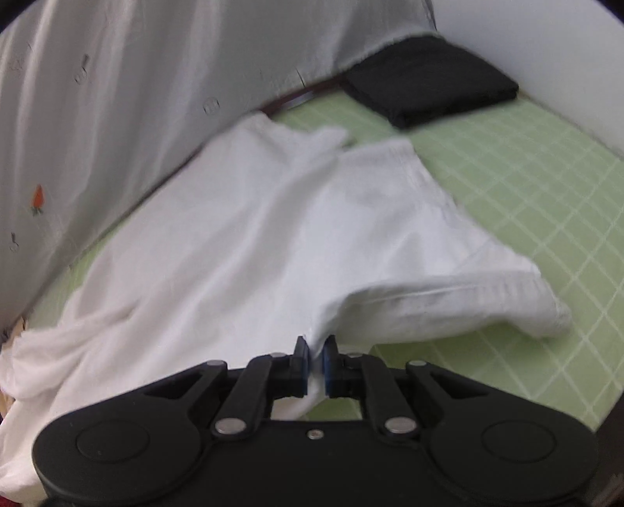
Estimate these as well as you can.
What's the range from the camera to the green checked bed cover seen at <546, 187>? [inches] 10.0 inches
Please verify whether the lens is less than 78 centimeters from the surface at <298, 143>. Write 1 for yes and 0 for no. 1
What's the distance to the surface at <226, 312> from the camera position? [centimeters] 28.0 centimeters
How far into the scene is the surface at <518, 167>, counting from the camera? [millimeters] 281 millimeters
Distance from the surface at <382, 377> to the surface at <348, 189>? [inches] 10.3 inches
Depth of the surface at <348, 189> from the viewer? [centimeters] 31.2 centimeters
